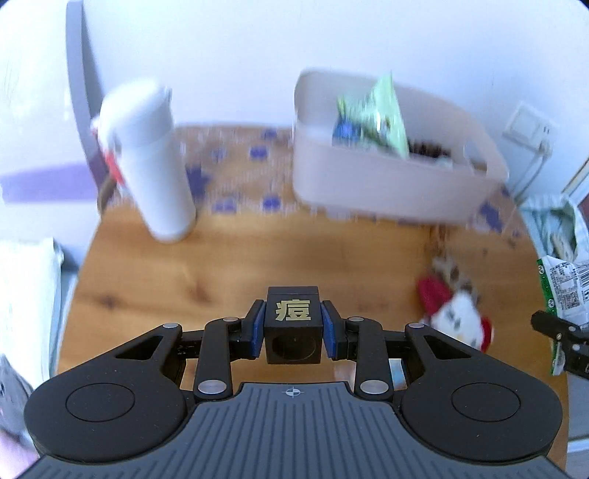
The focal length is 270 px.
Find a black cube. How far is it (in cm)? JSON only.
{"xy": [293, 323], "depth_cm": 11.9}
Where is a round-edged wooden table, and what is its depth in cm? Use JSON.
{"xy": [228, 265], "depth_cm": 32.3}
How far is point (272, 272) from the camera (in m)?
0.322
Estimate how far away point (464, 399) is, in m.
0.051
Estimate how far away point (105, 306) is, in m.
0.283
